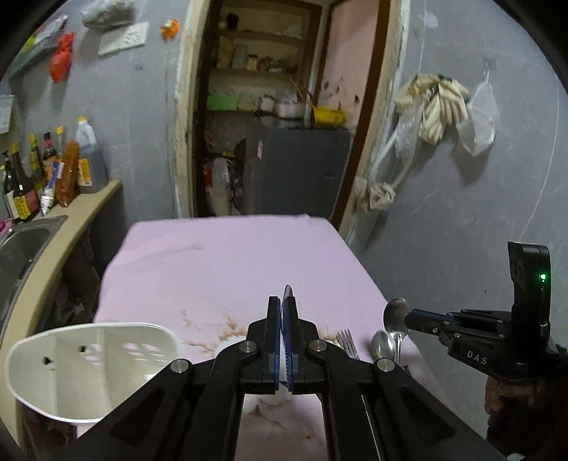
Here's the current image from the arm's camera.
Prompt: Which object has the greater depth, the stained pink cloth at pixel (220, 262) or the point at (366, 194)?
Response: the point at (366, 194)

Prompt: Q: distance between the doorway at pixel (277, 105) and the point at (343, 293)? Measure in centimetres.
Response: roughly 131.8 centimeters

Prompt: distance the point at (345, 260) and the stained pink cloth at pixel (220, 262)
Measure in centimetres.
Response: roughly 24.0 centimeters

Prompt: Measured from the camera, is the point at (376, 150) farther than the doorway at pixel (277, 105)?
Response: no

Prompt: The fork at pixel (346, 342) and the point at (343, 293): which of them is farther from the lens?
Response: the point at (343, 293)

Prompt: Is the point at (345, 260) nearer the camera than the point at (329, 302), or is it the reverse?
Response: the point at (329, 302)

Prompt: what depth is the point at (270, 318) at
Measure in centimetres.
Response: roughly 9.8 centimeters

